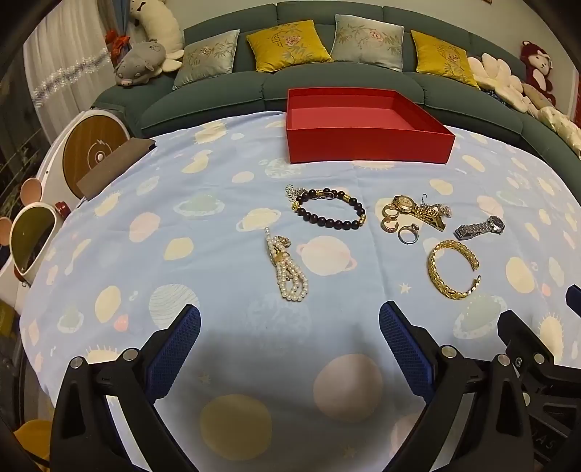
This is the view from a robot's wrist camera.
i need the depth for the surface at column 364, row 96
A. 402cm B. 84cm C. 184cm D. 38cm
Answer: D
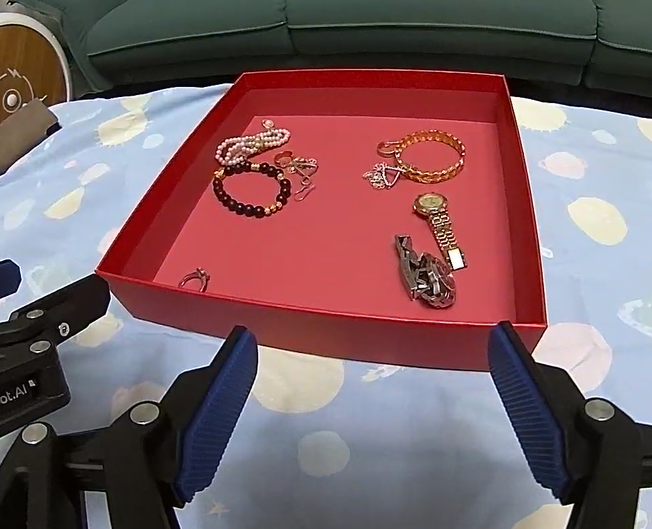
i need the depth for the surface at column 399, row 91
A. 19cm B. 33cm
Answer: B
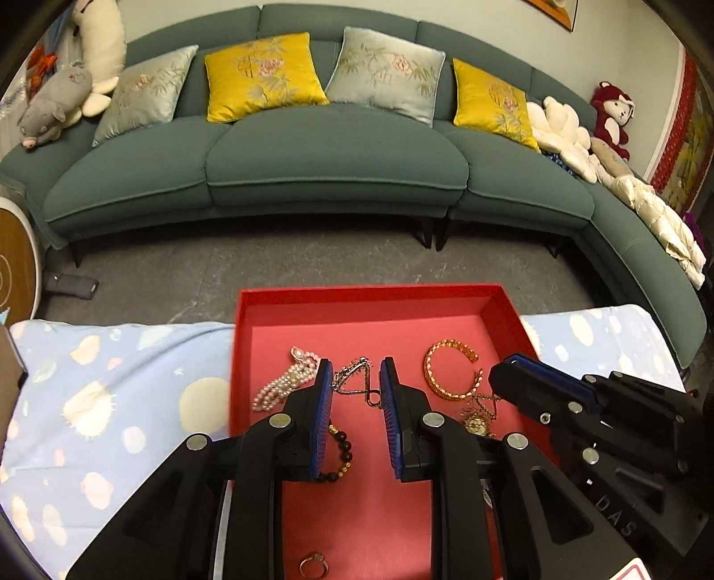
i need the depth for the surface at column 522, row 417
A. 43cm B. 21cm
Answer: B
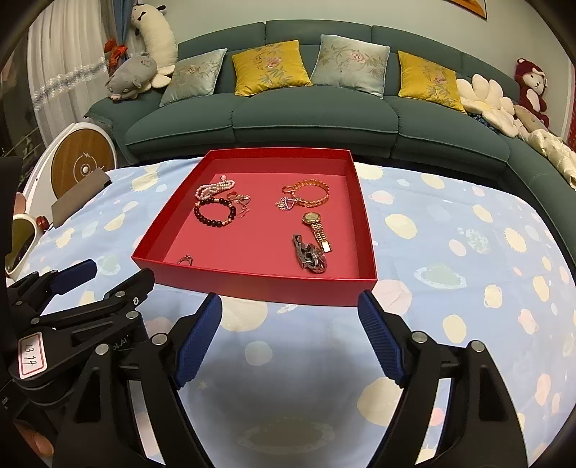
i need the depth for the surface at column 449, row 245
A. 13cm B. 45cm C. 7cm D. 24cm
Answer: D
